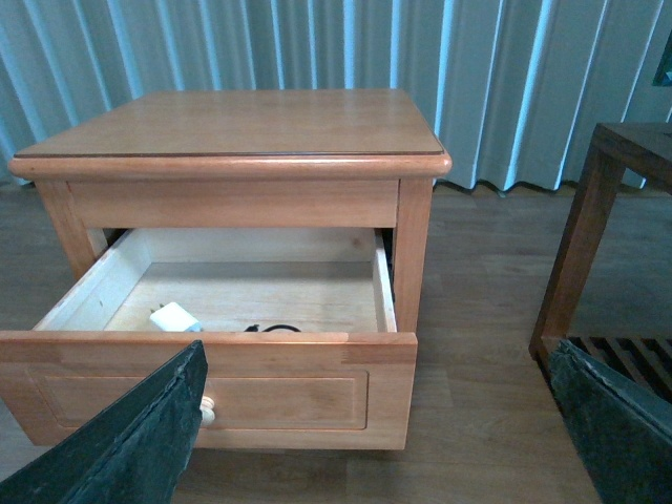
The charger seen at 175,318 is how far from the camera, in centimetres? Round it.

Around 50 cm

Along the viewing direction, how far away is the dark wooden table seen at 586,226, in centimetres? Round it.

Around 69 cm

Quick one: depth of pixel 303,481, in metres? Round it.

Around 0.64 m

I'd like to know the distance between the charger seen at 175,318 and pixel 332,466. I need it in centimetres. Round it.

Around 36 cm

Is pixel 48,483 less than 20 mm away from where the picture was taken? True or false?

False

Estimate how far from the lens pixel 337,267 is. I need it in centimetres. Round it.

Around 60 cm

